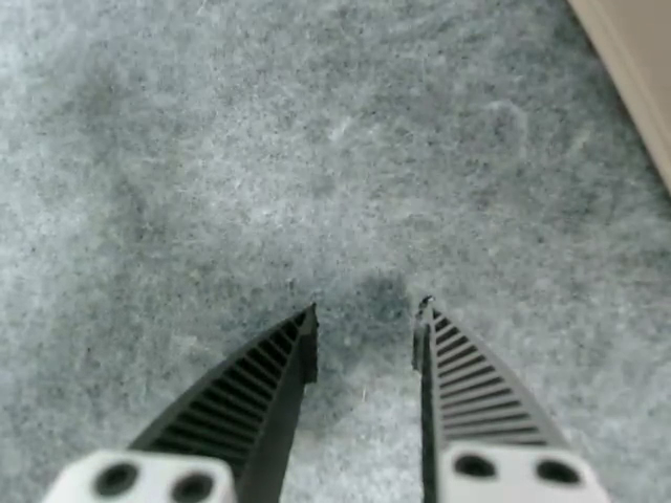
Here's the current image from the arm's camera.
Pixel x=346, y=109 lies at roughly 0.14 meters from the camera.
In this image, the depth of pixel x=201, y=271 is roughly 0.14 meters.
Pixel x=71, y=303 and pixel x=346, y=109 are 0.11 meters apart.
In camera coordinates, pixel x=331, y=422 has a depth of 0.13 meters.
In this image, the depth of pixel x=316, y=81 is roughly 0.14 meters.
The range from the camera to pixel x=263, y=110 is 0.14 meters.
